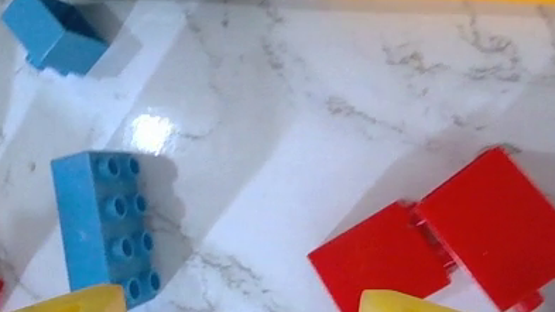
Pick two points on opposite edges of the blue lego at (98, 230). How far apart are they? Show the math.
Real size: about 3.4 cm
Edge pixels: (63, 237), (145, 223)
Apparent size = sqrt((145 - 63)^2 + (237 - 223)^2) = 83 px
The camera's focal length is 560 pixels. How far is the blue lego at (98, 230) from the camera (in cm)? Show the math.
Distance = focal length * real size / apparent size = 560 * 3.4 / 83 = 22.9 cm
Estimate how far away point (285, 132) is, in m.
0.221
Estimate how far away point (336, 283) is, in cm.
19.4
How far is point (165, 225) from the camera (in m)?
0.236
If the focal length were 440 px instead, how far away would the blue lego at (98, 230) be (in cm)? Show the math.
Distance = focal length * real size / apparent size = 440 * 3.4 / 83 = 18.0 cm
